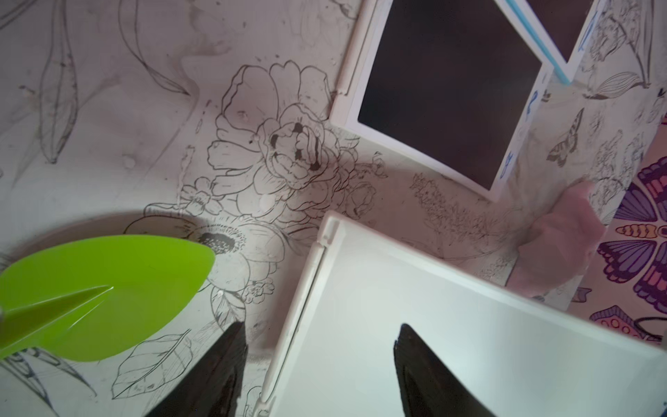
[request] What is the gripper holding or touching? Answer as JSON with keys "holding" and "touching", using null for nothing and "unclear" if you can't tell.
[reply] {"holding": null, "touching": "unclear"}
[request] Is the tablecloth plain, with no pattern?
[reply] No, it has flowers and leaves drawn on it.
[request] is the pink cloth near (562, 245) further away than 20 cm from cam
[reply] yep
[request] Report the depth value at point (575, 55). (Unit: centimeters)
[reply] around 28.5 cm
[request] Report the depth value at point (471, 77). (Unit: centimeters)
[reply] around 21.8 cm
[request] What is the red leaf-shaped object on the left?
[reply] It's bright green, not red; its exact identity is unclear.
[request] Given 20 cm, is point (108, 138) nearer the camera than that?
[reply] yep
